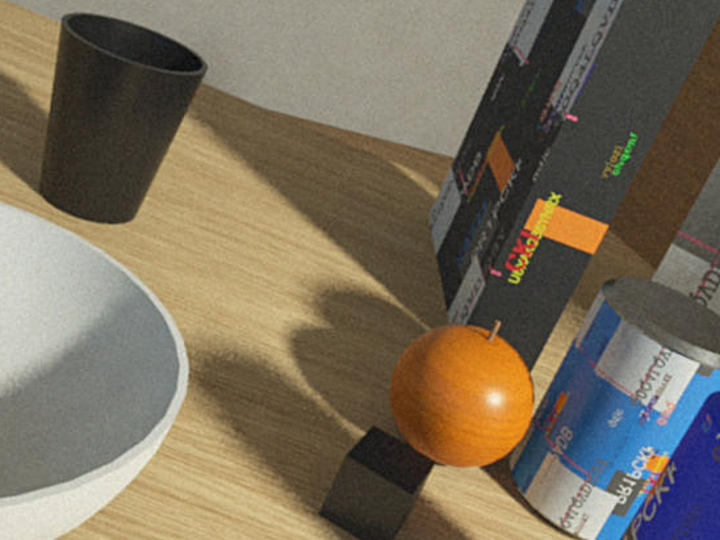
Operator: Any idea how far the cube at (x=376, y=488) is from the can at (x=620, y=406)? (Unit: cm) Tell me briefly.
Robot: Around 11.6cm.
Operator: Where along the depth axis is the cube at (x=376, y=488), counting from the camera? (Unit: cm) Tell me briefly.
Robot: I'd say 38.3cm.
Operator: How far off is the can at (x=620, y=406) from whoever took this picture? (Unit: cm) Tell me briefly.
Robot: I'd estimate 42.1cm.
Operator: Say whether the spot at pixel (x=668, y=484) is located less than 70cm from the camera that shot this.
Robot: yep
